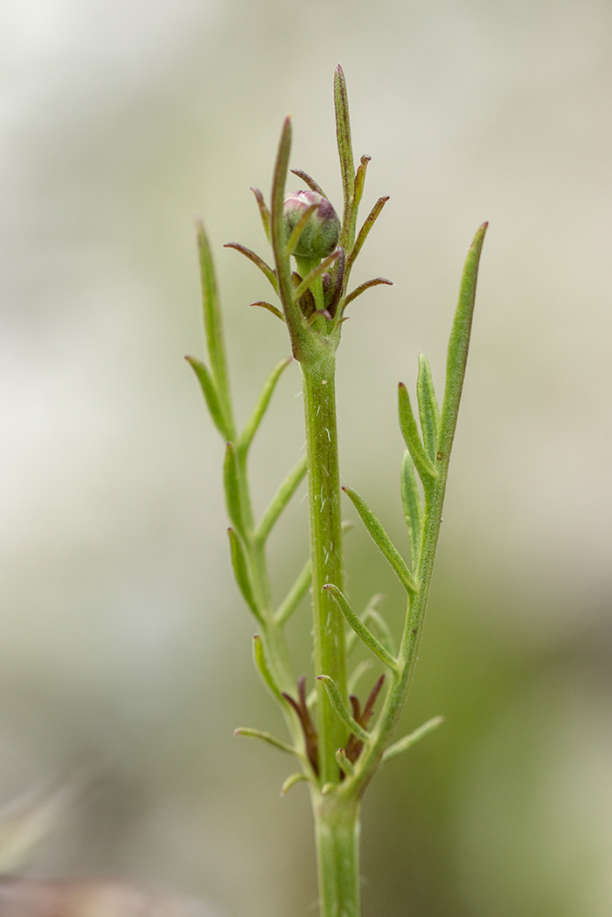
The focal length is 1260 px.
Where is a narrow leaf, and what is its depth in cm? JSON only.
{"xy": [460, 344], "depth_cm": 10.7}
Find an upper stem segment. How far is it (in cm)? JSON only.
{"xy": [323, 548], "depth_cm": 10.9}
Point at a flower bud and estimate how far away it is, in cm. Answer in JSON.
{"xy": [315, 225], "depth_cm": 10.1}
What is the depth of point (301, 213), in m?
0.10
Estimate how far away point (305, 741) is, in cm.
11.8
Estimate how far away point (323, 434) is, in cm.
10.4
